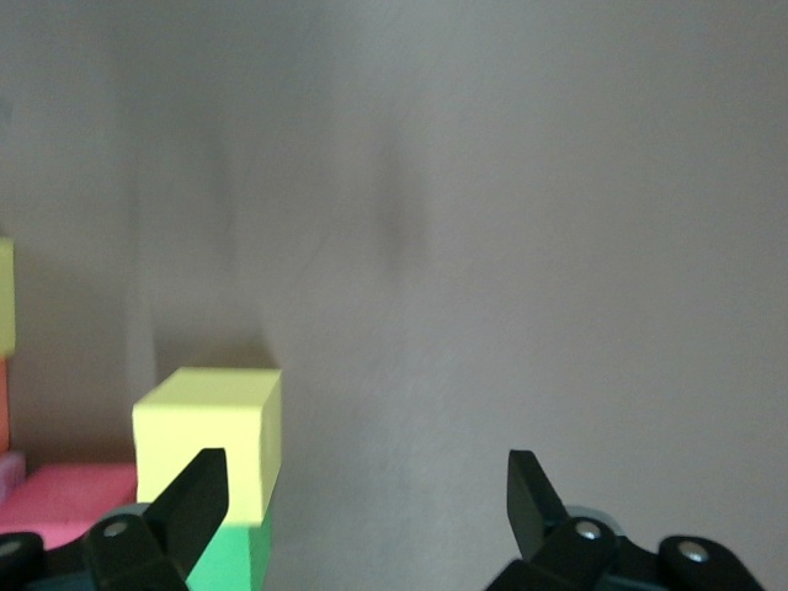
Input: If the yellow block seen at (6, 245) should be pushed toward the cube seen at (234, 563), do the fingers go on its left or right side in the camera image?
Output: left
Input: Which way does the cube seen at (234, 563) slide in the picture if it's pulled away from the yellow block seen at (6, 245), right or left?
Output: right
